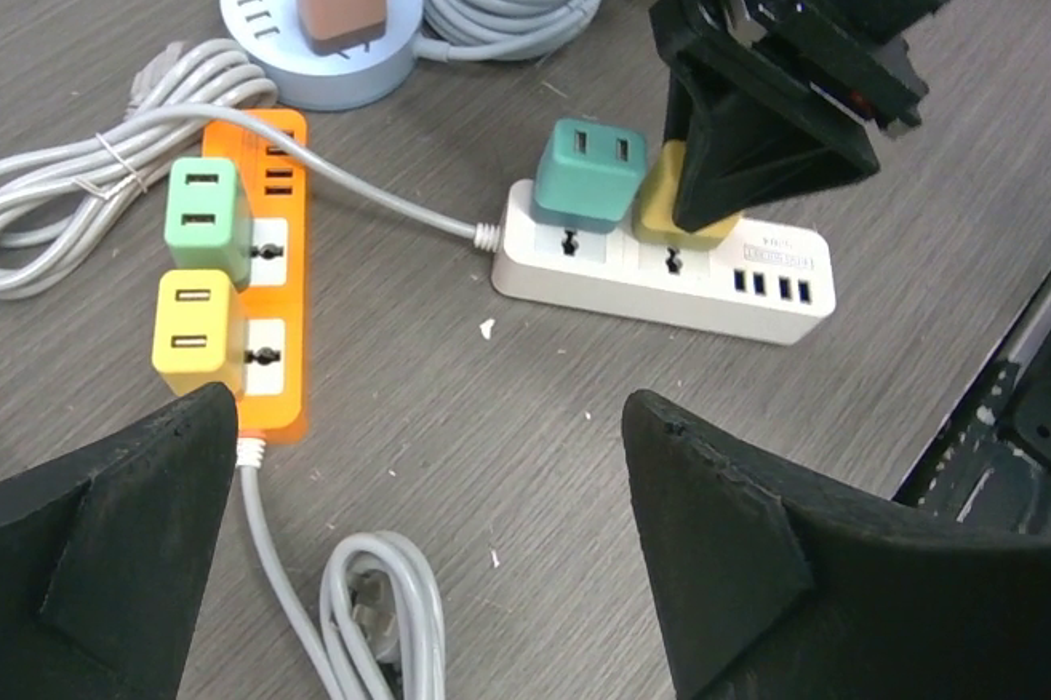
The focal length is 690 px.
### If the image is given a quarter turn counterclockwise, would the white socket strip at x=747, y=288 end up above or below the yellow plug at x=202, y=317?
Above.

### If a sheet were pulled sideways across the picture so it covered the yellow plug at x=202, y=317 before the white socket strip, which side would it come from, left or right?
Left.

